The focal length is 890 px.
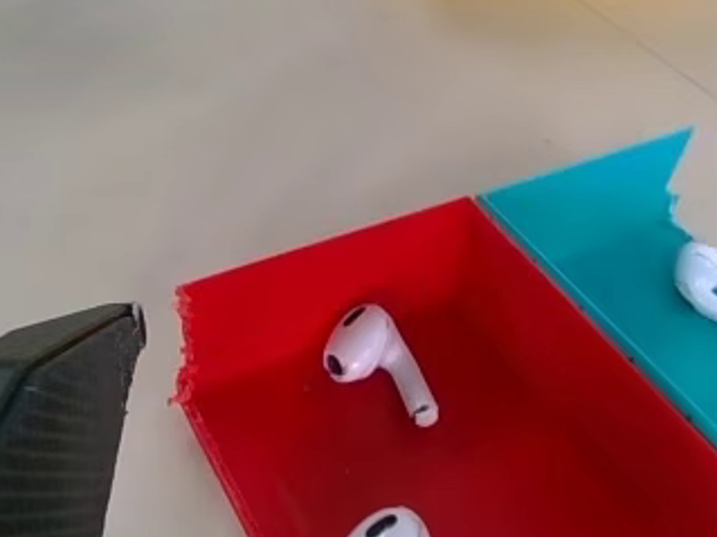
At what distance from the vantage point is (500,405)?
223mm

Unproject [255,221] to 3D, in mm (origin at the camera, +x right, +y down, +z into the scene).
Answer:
(-30, -13, 265)

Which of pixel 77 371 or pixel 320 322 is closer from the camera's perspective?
pixel 77 371

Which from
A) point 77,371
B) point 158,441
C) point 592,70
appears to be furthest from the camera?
point 592,70

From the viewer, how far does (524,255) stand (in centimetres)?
21.2

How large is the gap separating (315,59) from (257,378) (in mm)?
156

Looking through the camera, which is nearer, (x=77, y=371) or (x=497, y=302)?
(x=77, y=371)

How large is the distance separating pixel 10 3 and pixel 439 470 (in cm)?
26.4

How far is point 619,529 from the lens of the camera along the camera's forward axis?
0.643 ft

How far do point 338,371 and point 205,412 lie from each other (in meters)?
0.033

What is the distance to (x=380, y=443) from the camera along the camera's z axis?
213mm

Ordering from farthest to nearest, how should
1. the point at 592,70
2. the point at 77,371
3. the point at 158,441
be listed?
the point at 592,70 > the point at 158,441 > the point at 77,371

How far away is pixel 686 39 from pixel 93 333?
1.113 feet

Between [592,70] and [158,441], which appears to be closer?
[158,441]

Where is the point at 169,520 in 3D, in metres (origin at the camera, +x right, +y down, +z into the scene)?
(-0.040, 0.054, 0.191)

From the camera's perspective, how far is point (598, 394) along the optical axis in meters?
0.203

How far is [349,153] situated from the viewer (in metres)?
0.292

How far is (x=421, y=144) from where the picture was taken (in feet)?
0.978

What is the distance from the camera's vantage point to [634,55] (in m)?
0.355

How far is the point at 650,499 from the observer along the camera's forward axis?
0.640ft

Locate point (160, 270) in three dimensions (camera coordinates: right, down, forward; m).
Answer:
(-0.054, 0.001, 0.248)
